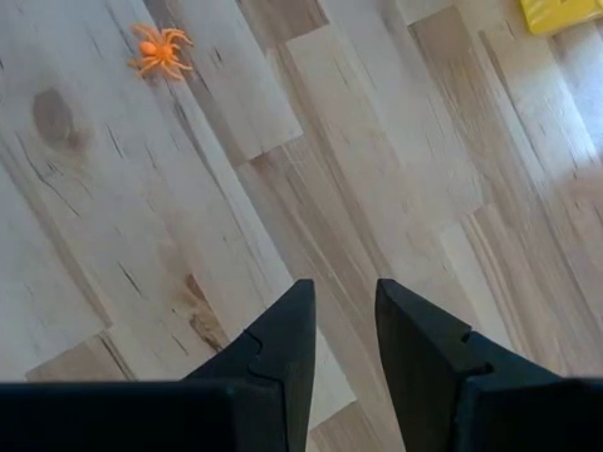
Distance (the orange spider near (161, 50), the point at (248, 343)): 18.7 centimeters
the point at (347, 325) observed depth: 22.6 centimeters
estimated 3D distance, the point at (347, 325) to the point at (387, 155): 10.0 centimeters
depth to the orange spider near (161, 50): 20.9 centimeters
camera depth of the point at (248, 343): 7.0 centimeters
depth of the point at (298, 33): 22.7 centimeters
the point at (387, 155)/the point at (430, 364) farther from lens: the point at (387, 155)
